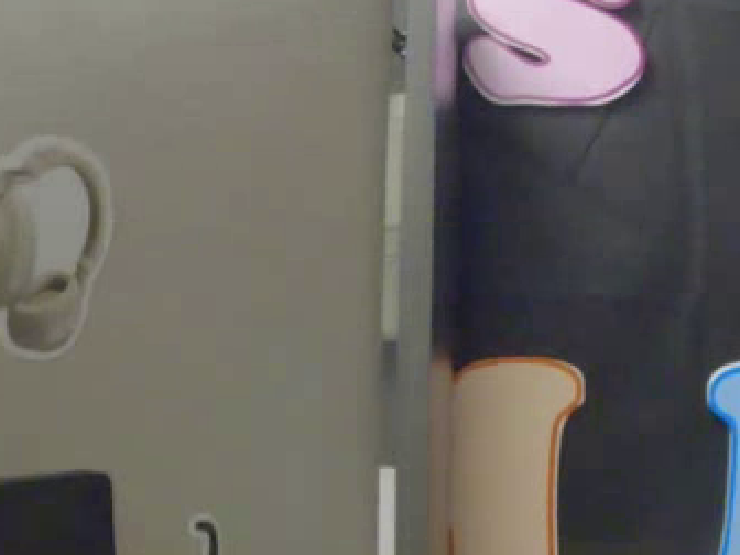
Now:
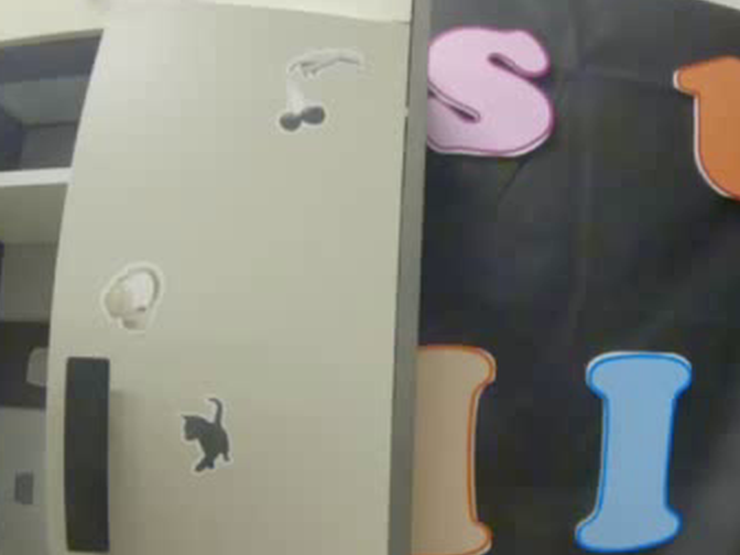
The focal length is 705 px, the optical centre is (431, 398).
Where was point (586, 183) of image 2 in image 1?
[693, 141]
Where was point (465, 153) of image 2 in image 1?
[532, 102]
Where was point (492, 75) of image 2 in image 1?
[560, 8]
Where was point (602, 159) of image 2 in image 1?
[710, 110]
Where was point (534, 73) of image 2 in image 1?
[614, 4]
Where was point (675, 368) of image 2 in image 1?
out of view
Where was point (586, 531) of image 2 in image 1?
out of view
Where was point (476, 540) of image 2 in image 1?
out of view
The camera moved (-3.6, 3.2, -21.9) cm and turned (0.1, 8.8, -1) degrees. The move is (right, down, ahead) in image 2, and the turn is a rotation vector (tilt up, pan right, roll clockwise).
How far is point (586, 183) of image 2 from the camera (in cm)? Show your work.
In image 1: (693, 141)
Lens distortion: too large to triangulate
Depth by eye ≈ 89.2 cm
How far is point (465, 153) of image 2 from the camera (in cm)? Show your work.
In image 1: (532, 102)
Lens distortion: too large to triangulate
Depth by eye ≈ 87.0 cm
